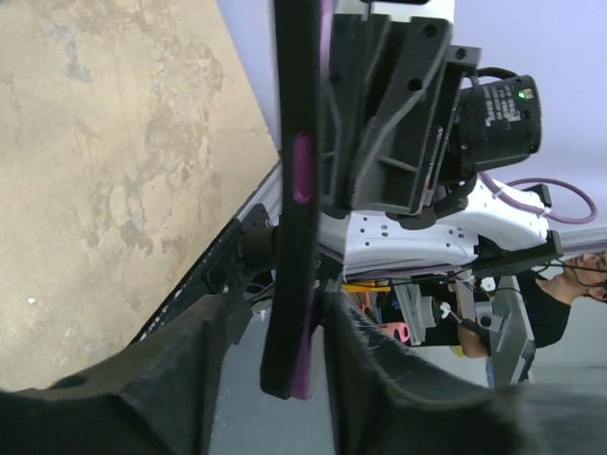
[request] Compute the depth of the point at (433, 135) in camera coordinates. Measure in cm.
[reply] The depth is 22.2 cm.
[request] Estimate depth: the point at (492, 291). Measure in cm.
[reply] Estimated at 93.3 cm.
[request] In this picture, how far from the camera is the point at (92, 275)? Measure in cm.
[reply] Looks like 37.9 cm.
[request] Does the camera see the point at (286, 415) at a greater distance than the point at (17, 94)? True or false?
[reply] true
[request] Quick one: the point at (56, 179) nearer the lens than the point at (548, 338)? True or false?
[reply] true
[request] How far off is the point at (56, 179) from the point at (286, 415)? Measure in cm.
[reply] Roughly 48.2 cm in a straight line.
[request] Find the real distance, not the image one, between the point at (433, 135) and the point at (548, 338). Measure in cm.
[reply] It's about 170.0 cm.
